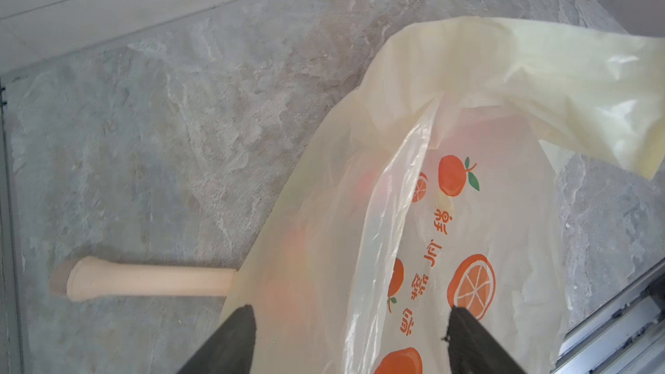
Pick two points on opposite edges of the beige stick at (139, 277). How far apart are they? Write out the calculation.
Actual size ≈ 22.5 cm
Edge pixels: (50, 279), (236, 275)
Size in pixels = √((236 - 50)² + (279 - 275)²) = 186 px
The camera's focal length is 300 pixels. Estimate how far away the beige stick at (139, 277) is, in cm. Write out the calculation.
Depth = focal length · actual size / size in pixels = 300 · 22.5 / 186 = 36.3 cm
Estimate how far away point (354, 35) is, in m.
0.548
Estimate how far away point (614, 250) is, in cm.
46.4
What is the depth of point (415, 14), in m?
0.578
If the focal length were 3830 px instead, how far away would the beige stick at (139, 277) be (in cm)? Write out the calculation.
Depth = focal length · actual size / size in pixels = 3830 · 22.5 / 186 = 463.3 cm
